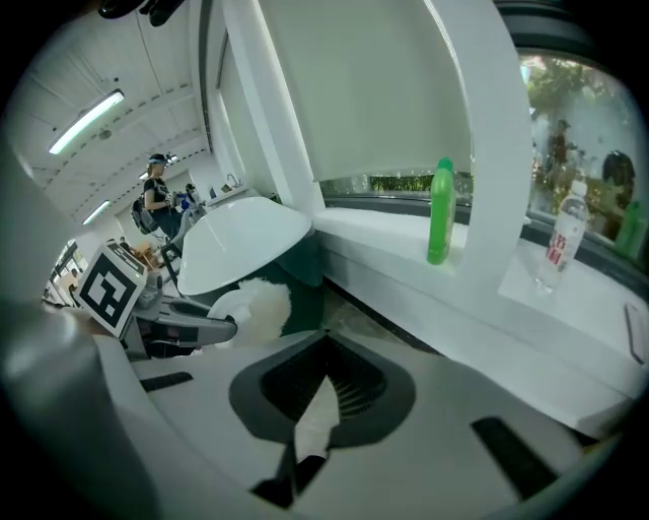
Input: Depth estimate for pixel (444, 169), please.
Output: 22.3 cm
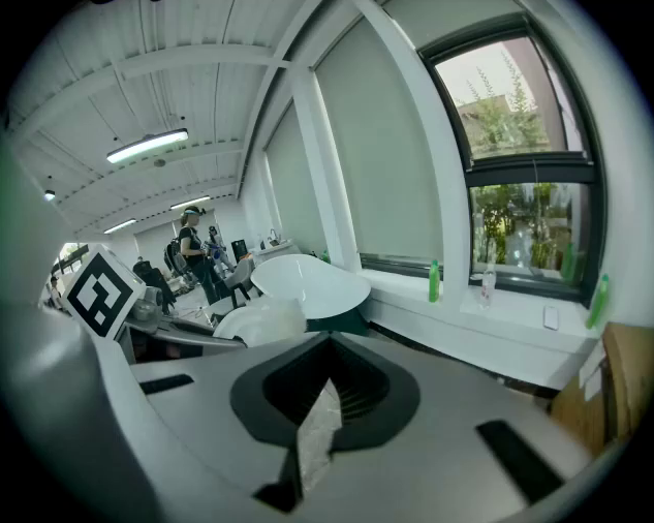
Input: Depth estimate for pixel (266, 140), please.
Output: 208.3 cm
